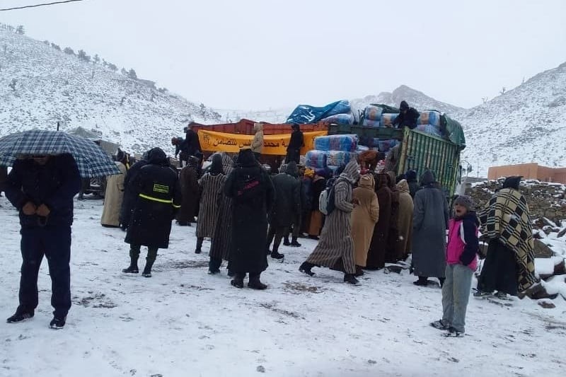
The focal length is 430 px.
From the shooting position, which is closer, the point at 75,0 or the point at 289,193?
the point at 289,193

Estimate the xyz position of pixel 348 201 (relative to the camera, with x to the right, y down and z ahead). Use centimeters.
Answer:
(95, 19, 623)

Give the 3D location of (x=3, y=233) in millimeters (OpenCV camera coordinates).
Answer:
(-4815, 767, 7414)

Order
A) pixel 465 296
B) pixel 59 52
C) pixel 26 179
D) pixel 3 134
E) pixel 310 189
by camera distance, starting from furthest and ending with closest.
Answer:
pixel 59 52
pixel 3 134
pixel 310 189
pixel 465 296
pixel 26 179

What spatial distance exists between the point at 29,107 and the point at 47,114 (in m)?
2.56

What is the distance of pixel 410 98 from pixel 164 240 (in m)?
78.4

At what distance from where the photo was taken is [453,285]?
177 inches

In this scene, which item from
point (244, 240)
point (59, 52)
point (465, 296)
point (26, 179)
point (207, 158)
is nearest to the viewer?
point (26, 179)

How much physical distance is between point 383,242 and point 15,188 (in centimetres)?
547

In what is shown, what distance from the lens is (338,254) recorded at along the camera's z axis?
242 inches

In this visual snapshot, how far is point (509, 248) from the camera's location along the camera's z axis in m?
6.00

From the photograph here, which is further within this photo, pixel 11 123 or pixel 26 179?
pixel 11 123

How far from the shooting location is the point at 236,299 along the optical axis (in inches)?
193

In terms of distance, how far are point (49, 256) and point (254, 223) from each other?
2422mm

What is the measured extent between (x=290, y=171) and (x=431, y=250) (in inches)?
111

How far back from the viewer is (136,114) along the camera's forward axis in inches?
2005

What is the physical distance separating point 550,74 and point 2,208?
255 ft

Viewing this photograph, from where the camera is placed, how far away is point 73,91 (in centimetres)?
5138

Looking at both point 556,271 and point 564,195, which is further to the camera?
point 564,195

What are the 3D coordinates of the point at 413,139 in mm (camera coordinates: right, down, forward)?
(2992, -1119, 9875)

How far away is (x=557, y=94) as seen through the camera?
58.2 m

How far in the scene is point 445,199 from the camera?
6746 mm

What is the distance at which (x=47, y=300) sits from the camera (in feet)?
14.0
